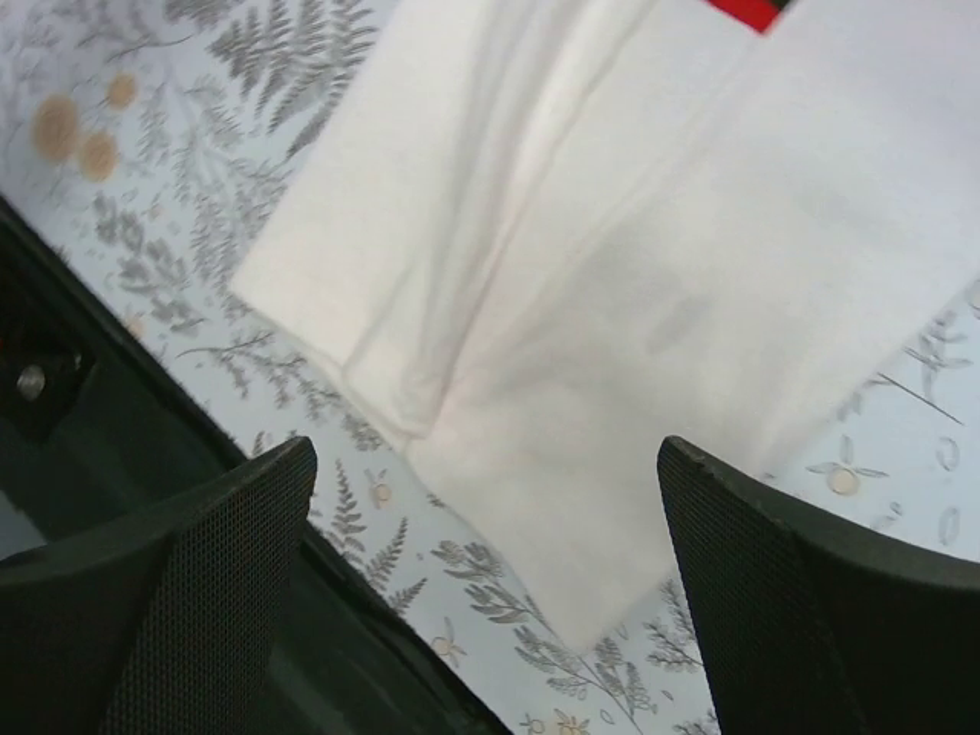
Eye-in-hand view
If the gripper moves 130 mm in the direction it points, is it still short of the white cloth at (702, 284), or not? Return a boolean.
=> False
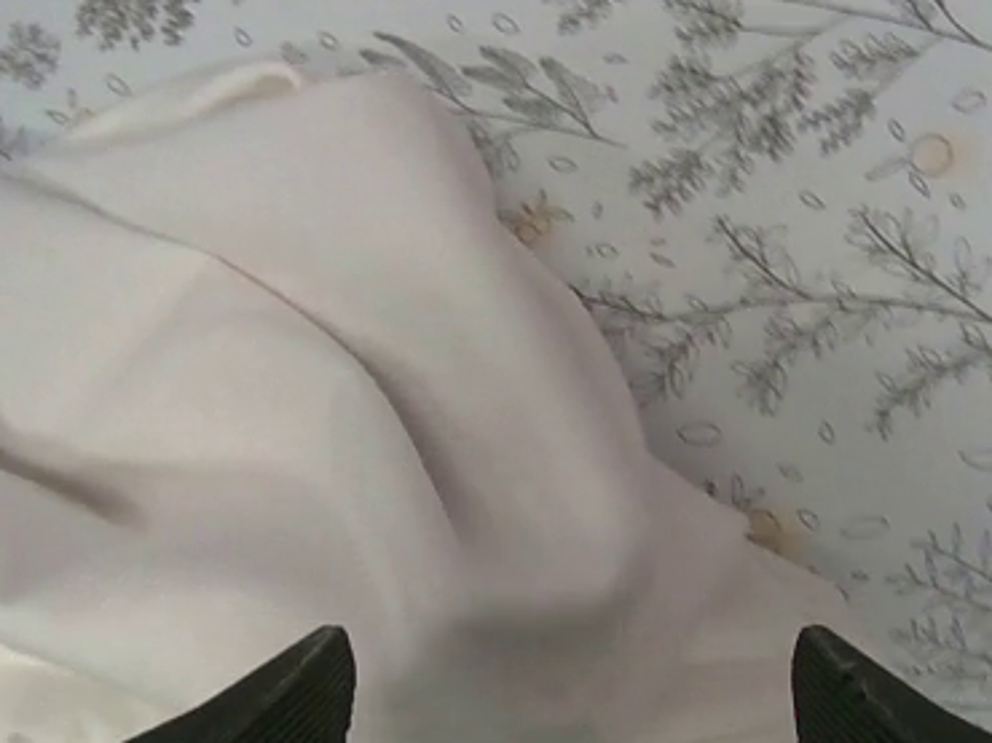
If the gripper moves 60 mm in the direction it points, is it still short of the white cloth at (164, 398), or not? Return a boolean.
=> True
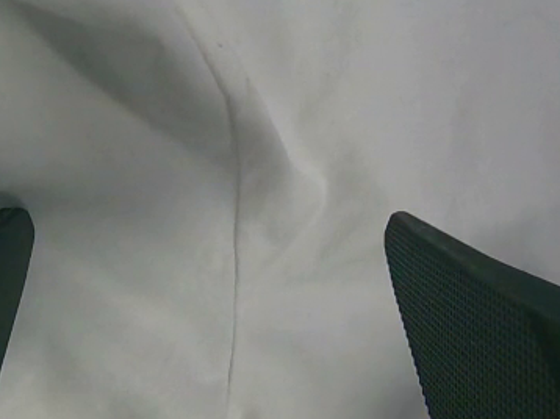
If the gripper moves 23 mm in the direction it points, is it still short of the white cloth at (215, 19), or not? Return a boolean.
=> True
